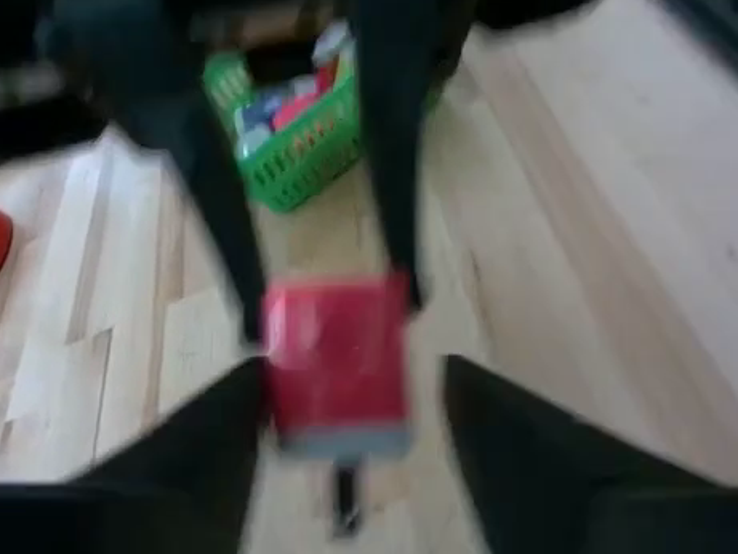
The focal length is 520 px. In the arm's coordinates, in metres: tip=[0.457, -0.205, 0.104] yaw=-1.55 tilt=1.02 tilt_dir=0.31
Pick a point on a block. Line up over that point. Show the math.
Block: pixel (338, 362)
Going straight down, the gripper lands at: (359, 373)
Error right in the picture ≈ 0.002 m
Error up in the picture ≈ -0.005 m (measured parallel to the ground, though from here the point appears above the landing spot)
Picture right, in the arm's axes = (cos(yaw), sin(yaw)) = (cos(-1.55), sin(-1.55)) = (0.021, -1.000)
Picture up, in the arm's axes = (-sin(yaw), cos(yaw)) = (1.000, 0.021)
Move = error right × picture right + error up × picture up = 0.002 × (0.021, -1.000) + (-0.005) × (1.000, 0.021) = (-0.005, -0.002) m
New position = tip + move = (0.457, -0.205) + (-0.005, -0.002) = (0.452, -0.207) m
Length of the move = √((-0.005)² + (-0.002)²) = 0.005 m
Lined up before the move (within 0.02 m)? 0.005 < 0.02, so yes
